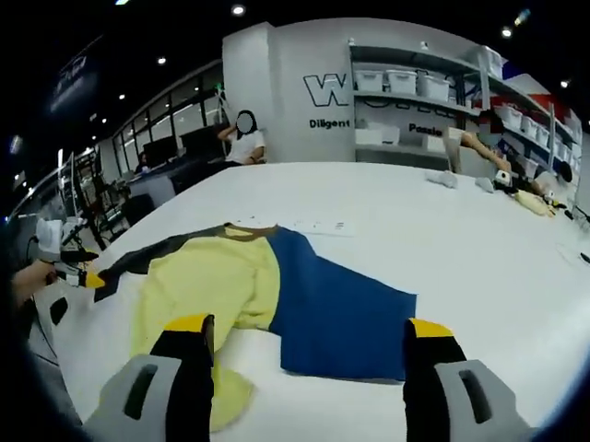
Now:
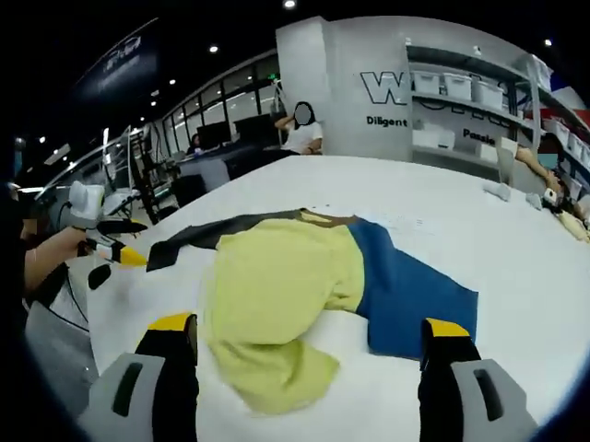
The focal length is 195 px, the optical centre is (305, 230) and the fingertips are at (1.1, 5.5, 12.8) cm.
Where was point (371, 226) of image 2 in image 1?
[290, 235]
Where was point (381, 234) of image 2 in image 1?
[300, 242]
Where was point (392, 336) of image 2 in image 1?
[307, 353]
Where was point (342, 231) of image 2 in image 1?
[261, 244]
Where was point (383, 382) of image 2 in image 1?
[299, 402]
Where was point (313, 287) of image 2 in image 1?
[228, 306]
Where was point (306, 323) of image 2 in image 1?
[217, 345]
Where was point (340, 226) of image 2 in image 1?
[260, 239]
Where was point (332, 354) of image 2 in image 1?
[245, 375]
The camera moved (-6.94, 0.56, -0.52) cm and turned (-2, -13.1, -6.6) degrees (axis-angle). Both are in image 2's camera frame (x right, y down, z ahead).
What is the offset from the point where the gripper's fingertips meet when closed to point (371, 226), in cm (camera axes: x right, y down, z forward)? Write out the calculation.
In image 1: (290, 235)
Lens distortion: too large to triangulate
Estimated depth ≈ 35.1 cm
Right of the camera ≈ 12.2 cm
Down from the camera ≈ -0.6 cm
From the fingertips = (right, down, depth) - fingertips = (12.2, -0.6, 35.1) - (1.1, 5.5, 12.8) = (11.1, -6.1, 22.3) cm
Between the fingers? no
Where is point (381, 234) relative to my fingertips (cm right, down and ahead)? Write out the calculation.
In image 1: (300, 242)
Lens distortion: too large to triangulate
Estimated depth ≈ 31.9 cm
Right of the camera ≈ 13.0 cm
Down from the camera ≈ 0.7 cm
From the fingertips = (right, down, depth) - fingertips = (13.0, 0.7, 31.9) - (1.1, 5.5, 12.8) = (11.9, -4.8, 19.1) cm
Between the fingers? no
